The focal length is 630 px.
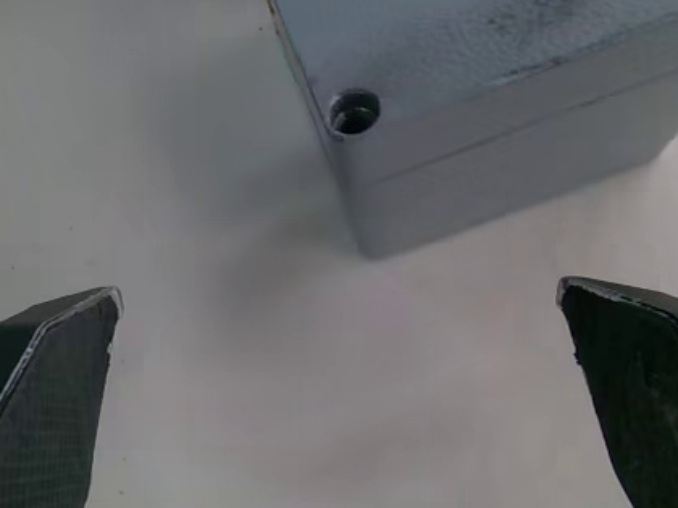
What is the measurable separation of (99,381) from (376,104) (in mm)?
58

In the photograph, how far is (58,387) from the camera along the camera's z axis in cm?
7.4

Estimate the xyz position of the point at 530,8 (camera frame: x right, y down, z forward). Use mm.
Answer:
(29, -37, 98)

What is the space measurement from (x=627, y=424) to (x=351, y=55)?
0.217ft

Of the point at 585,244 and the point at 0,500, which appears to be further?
the point at 585,244

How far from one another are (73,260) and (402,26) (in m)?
0.106

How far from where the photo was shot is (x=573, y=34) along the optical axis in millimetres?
95

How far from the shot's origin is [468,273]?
0.144 m

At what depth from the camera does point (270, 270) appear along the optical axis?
0.498 ft

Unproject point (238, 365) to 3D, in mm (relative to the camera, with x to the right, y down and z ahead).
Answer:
(-23, 26, 145)

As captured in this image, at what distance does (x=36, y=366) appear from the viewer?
0.223ft

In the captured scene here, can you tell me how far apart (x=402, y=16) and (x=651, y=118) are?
2.12 inches

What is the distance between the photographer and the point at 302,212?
15.6cm

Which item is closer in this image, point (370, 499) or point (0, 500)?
point (0, 500)

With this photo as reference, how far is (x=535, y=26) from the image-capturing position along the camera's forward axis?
9.7 cm

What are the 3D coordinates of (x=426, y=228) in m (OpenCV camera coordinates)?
(0.019, -0.005, 0.137)

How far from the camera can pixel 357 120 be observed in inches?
3.86

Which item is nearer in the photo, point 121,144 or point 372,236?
point 372,236

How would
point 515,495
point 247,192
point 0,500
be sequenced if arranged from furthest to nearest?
point 247,192 > point 515,495 > point 0,500

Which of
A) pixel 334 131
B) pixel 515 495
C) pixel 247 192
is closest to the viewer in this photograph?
pixel 334 131

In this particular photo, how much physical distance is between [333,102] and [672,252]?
3.38 inches

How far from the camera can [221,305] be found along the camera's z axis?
150mm

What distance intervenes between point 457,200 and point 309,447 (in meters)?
0.061
